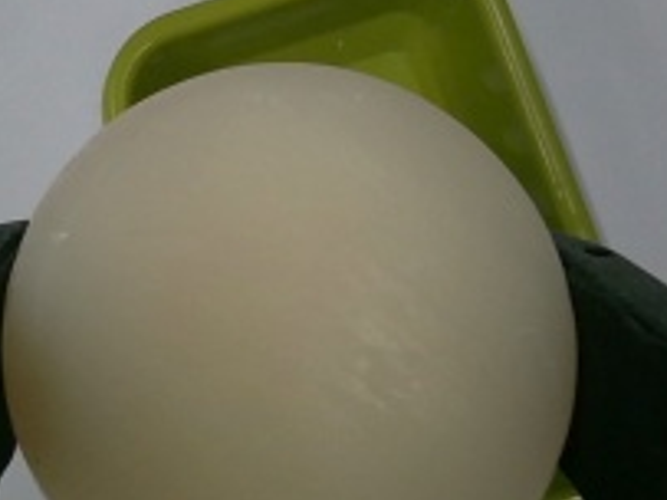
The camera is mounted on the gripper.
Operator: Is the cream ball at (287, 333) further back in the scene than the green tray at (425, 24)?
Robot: No.
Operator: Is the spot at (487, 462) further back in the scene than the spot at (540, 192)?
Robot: No.
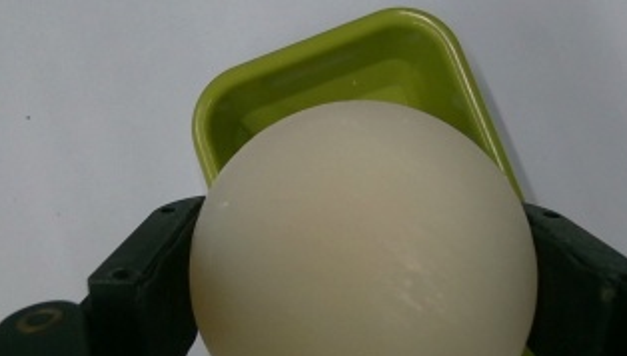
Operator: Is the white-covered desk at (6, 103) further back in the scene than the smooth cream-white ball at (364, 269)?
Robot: Yes.
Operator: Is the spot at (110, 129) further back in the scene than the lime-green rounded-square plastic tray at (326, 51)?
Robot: Yes.
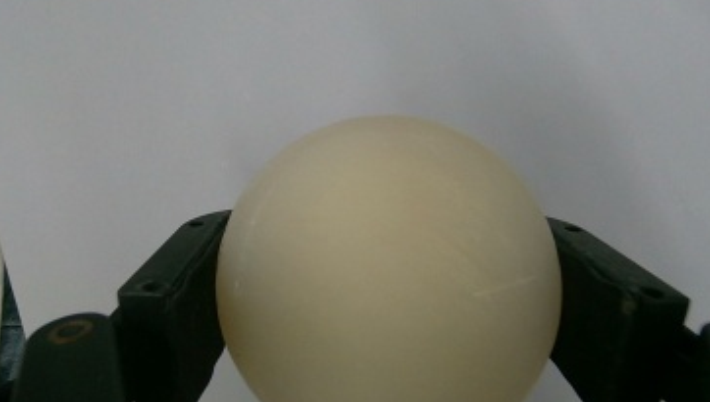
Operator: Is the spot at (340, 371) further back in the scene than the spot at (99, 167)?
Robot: No.
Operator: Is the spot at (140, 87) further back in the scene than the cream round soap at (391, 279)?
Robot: Yes.
